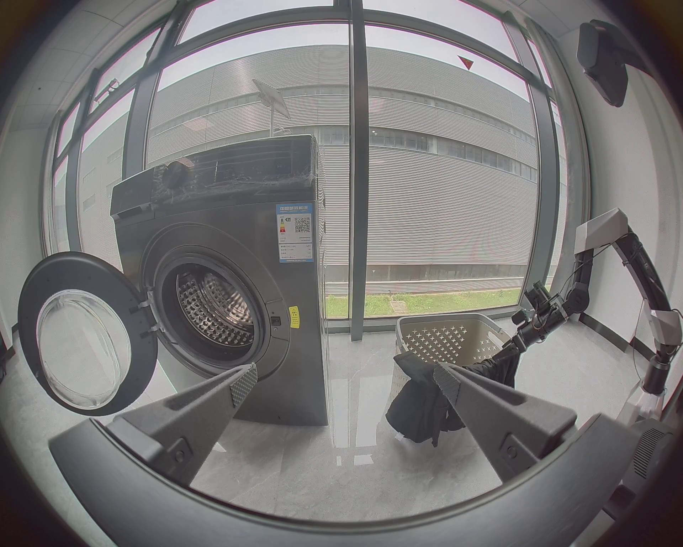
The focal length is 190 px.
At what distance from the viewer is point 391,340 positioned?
1032mm

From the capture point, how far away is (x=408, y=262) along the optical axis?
104.1cm

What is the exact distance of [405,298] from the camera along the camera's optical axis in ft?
3.693

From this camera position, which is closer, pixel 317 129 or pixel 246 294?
pixel 246 294

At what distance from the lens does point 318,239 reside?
13.61 inches

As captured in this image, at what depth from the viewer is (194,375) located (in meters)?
0.449

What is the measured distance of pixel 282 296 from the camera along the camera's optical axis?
372 millimetres

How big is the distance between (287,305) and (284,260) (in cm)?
9.6

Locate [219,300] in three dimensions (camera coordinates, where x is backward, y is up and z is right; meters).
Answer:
(-0.608, -0.099, -0.450)

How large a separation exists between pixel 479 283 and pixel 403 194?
0.842 meters

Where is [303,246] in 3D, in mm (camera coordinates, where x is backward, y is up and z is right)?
(-341, 52, -69)

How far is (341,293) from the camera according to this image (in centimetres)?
108.7

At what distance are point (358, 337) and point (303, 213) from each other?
87.9 cm

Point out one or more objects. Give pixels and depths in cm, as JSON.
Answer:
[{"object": "drum", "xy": [212, 311], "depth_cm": 57.1}]

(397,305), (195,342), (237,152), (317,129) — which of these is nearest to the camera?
(237,152)

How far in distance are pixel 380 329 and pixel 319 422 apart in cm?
69.3

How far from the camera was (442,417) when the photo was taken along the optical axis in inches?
13.76

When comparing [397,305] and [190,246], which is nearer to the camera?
[190,246]
